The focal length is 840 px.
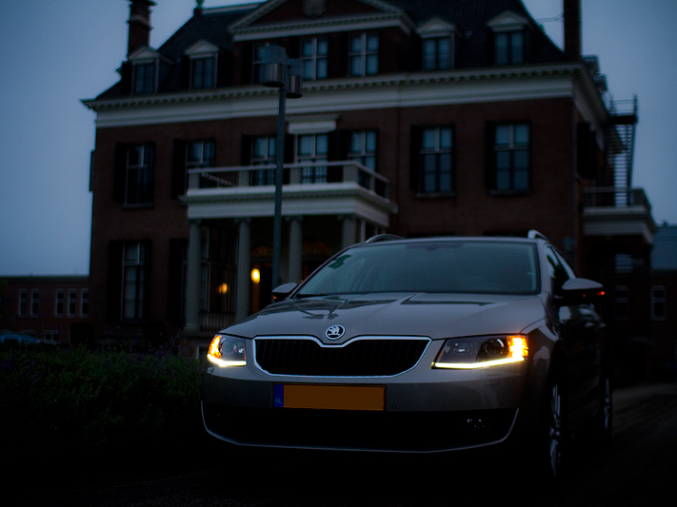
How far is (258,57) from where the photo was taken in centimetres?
3031

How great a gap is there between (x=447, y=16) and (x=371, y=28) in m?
3.22

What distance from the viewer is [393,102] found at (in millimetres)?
28474

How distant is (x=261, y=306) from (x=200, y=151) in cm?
615

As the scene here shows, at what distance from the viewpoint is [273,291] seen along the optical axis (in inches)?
261

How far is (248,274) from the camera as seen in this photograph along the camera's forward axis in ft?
87.6

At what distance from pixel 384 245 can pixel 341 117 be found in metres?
22.7

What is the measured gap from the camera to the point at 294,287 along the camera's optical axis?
22.1 feet

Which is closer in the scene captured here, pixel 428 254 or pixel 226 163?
pixel 428 254

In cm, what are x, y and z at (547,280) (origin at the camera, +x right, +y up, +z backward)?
(146, -19, -591)

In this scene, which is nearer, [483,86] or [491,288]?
[491,288]

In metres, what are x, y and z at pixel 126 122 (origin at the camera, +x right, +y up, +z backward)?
(-8.06, 4.99, -31.93)

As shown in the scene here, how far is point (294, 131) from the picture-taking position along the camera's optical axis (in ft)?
96.4

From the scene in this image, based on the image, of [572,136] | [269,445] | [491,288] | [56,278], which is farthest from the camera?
[56,278]

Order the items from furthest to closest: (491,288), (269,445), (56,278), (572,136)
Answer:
(56,278) → (572,136) → (491,288) → (269,445)

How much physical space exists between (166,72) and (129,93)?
1.62 m

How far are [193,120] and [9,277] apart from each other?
40629mm

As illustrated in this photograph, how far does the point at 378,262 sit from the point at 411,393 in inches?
84.6

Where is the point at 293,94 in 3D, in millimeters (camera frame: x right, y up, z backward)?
(-688, 2445, -12974)

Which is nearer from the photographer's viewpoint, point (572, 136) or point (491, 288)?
point (491, 288)

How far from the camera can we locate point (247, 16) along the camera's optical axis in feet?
98.4

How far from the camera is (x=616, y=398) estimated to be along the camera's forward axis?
783 inches

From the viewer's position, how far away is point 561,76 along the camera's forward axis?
2694 cm
